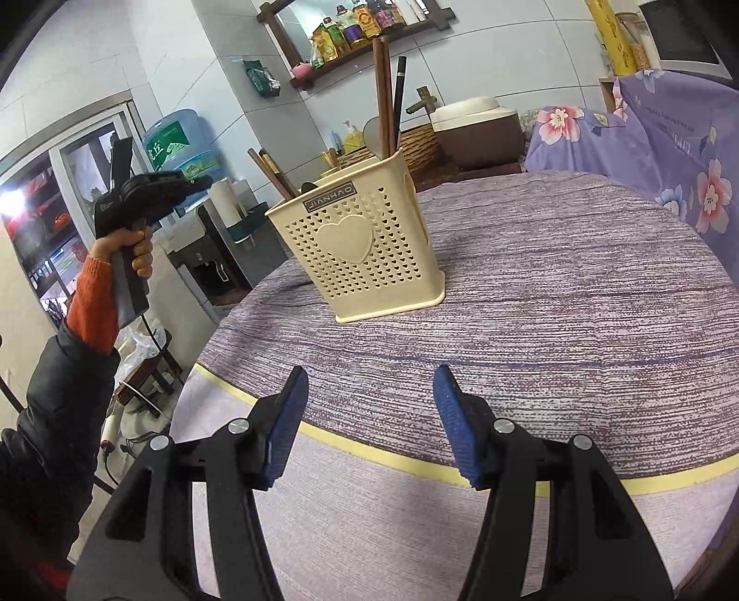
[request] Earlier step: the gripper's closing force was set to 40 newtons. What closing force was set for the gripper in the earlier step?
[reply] The closing force was set to 40 newtons.
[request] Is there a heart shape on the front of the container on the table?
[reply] Yes, there is a heart shape on its front.
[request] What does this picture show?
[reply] A gripper's two jaws point toward a cloth-covered table with a cream utensil holder on it, while a person at the left holds up a black device in a tiled kitchen area.
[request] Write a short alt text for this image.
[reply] View past a gripper's jaws of a utensil holder on a covered table in a tiled room.
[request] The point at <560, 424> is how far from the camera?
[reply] 13.6 cm, roughly.
